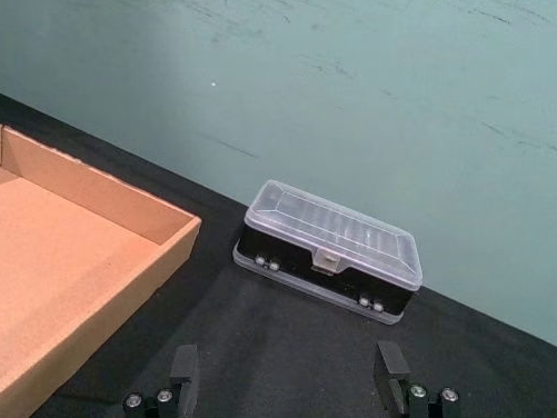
(1) Camera distance of the surface at [355, 400] (meters)? Return JSON.
Solution: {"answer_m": 0.295}
(2) Camera distance of the surface at [356, 236] (meters)? Return JSON.
Solution: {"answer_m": 0.394}
(3) Camera distance of the surface at [362, 379] (meters)? Return JSON.
Solution: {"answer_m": 0.316}
(4) Camera distance of the surface at [281, 190] (meters)? Return JSON.
Solution: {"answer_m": 0.422}
(5) Camera distance of the surface at [510, 3] (meters)? Return JSON.
Solution: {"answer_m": 0.569}
(6) Camera distance of the surface at [300, 26] (meters)? Return JSON.
Solution: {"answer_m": 0.651}
(7) Say the depth of the surface at [546, 138]. [meters] Return JSON.
Solution: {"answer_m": 0.610}
